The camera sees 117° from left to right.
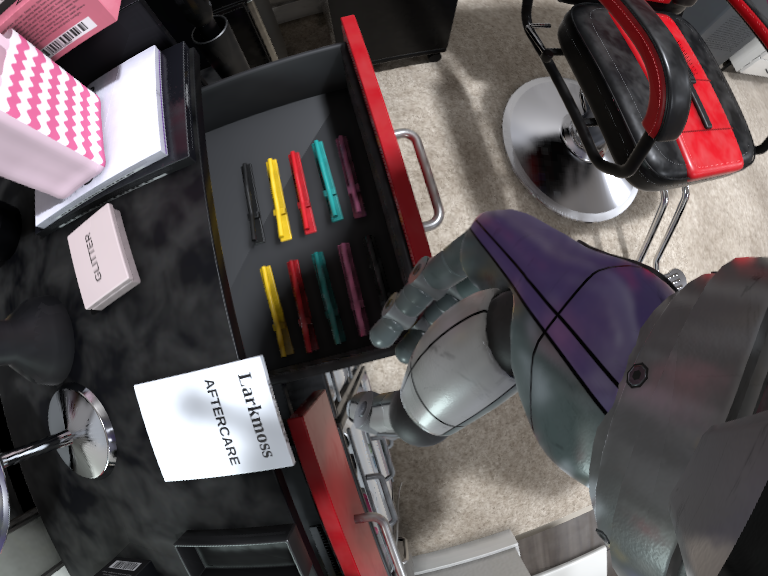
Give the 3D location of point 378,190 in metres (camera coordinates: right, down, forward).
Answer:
(-0.006, -0.108, 0.409)

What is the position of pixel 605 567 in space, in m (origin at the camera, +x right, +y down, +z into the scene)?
(0.854, 1.078, 0.990)

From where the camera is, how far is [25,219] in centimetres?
30.3

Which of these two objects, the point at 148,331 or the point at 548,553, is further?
the point at 548,553

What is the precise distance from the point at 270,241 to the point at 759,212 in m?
2.024

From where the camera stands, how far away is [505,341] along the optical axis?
84 mm

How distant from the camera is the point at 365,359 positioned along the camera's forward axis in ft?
1.085

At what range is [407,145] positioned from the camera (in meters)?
1.123

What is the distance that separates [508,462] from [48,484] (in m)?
1.156

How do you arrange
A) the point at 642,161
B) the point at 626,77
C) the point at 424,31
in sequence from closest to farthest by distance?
1. the point at 642,161
2. the point at 626,77
3. the point at 424,31

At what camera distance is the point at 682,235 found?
3.606 ft

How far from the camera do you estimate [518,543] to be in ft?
3.398

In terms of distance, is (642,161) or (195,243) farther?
(642,161)

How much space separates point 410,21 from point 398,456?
1.283 m

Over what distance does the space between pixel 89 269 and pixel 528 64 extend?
4.693 feet

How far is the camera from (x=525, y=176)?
1096 millimetres

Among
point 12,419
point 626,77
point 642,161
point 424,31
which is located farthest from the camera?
point 424,31

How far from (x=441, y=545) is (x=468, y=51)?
1.713 meters

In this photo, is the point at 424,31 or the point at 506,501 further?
the point at 506,501

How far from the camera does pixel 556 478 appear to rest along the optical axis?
3.444 ft

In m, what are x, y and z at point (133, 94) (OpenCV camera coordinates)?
(-0.246, -0.190, 0.279)

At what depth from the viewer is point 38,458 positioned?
28.4cm

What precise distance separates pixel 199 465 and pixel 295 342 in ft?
0.587
